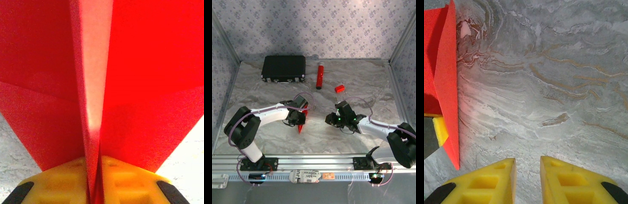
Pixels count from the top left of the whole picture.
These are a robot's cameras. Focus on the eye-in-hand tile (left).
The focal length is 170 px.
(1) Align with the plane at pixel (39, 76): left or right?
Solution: Left.
